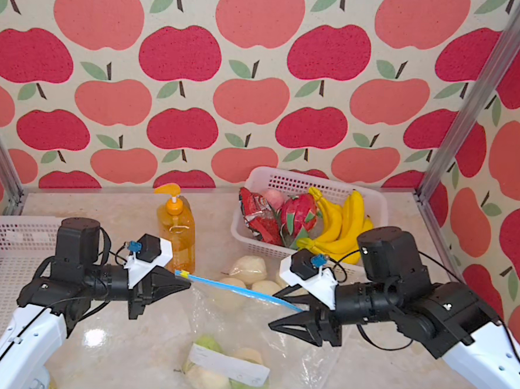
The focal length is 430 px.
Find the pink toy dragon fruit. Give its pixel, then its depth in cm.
(301, 218), 106.6 cm
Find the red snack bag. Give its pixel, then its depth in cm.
(257, 214), 101.6 cm
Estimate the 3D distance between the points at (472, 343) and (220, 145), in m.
0.816
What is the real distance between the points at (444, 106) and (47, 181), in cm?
107.6
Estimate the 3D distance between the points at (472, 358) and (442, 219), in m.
0.833
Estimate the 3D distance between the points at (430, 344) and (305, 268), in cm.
16.9
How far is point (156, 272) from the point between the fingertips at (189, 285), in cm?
6.8
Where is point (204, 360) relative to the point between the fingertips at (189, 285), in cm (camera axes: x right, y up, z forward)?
2.5, -13.2, 2.1
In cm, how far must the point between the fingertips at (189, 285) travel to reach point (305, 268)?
22.0
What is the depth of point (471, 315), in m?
0.492
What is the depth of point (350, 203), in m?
1.063
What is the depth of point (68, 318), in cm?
57.0
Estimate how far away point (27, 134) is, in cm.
112.2
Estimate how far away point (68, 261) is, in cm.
61.7
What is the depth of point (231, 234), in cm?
101.0
